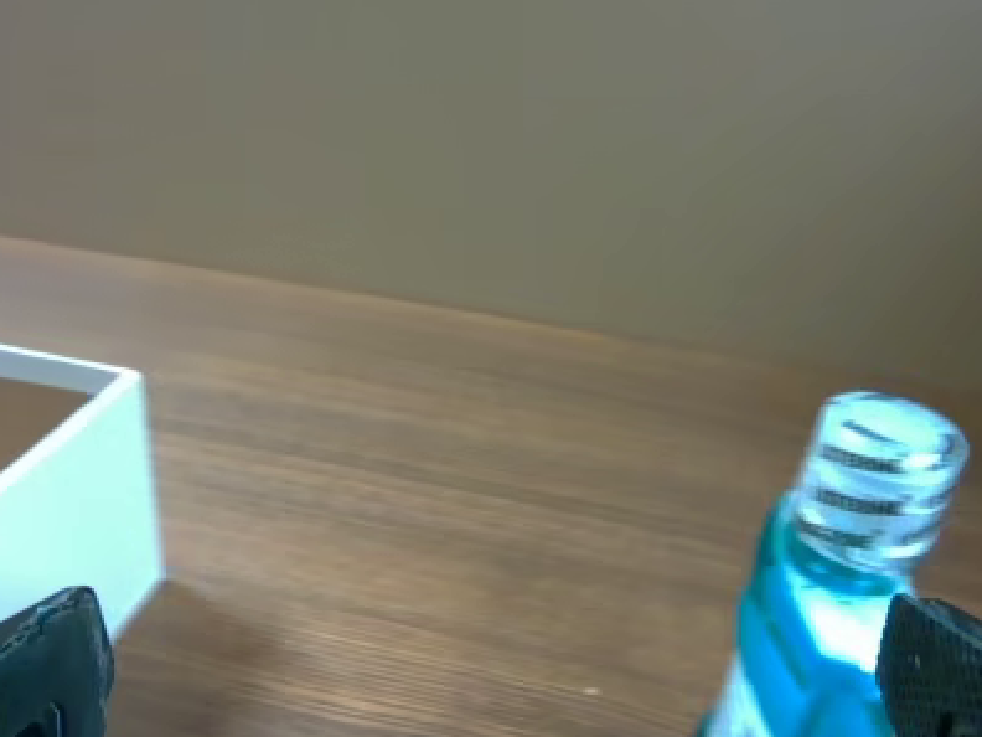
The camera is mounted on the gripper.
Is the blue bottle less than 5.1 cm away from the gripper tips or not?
no
